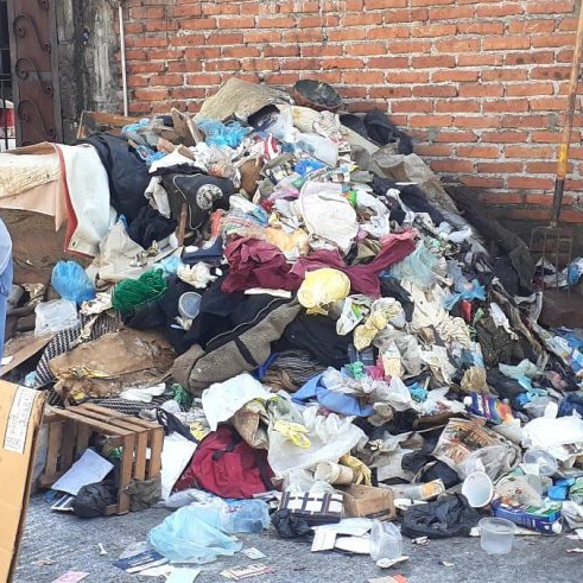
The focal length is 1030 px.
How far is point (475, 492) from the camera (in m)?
4.352
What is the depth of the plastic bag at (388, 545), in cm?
392.0
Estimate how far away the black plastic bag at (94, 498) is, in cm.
437.5
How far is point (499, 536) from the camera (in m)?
4.000
